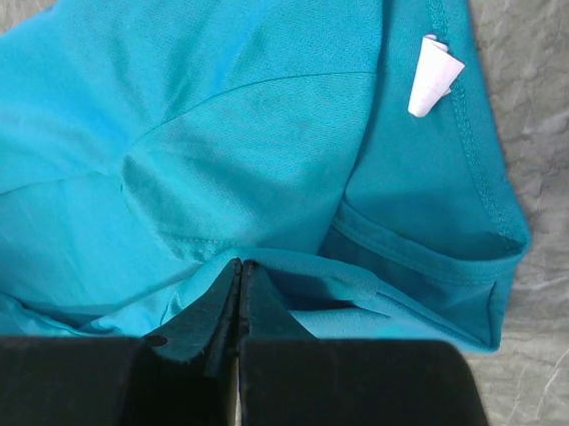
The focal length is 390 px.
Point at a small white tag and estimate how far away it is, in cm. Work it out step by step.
Pixel: (439, 69)
Edge pixels: (415, 74), (452, 82)
Apparent size = √((452 - 415)² + (82 - 74)²) = 38 px
Physical size ≈ 1.5 cm
Distance = focal length · physical size / apparent size = 390 · 1.5 / 38 = 15.4 cm
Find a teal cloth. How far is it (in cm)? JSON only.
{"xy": [153, 134], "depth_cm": 22.4}
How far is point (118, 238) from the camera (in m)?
0.30
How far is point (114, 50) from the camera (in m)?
0.21
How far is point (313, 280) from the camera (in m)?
0.17
